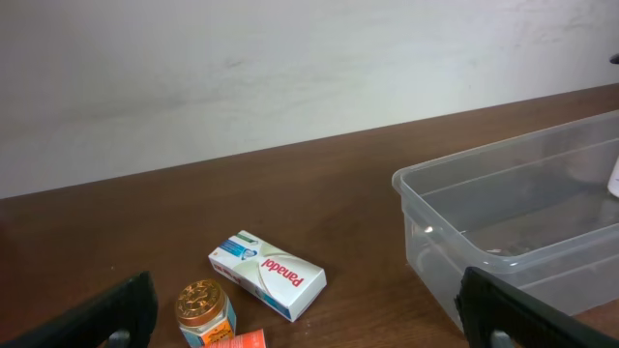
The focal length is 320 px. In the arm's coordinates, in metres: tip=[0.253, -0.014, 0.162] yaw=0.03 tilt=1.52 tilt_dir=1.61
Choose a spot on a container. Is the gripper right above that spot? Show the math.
Container: at (205, 312)
Spot straight below the gripper: below the image
Gap right in the image ≈ -0.097 m
Gap up in the image ≈ 0.091 m
Image right, in the arm's axes = (cos(yaw), sin(yaw)) = (cos(0.03), sin(0.03)) = (1.000, 0.030)
Image up, in the arm's axes = (-sin(yaw), cos(yaw)) = (-0.030, 1.000)
Move = gap right × image right + gap up × image up = -0.097 × (1.000, 0.030) + 0.091 × (-0.030, 1.000) = (-0.100, 0.088) m
New position = tip + move = (0.253, -0.014) + (-0.100, 0.088) = (0.153, 0.074) m
Distance to move = √((-0.100)² + 0.088²) = 0.133 m
Lined up (within 0.02 m)? 0.133 ≥ 0.02, so no
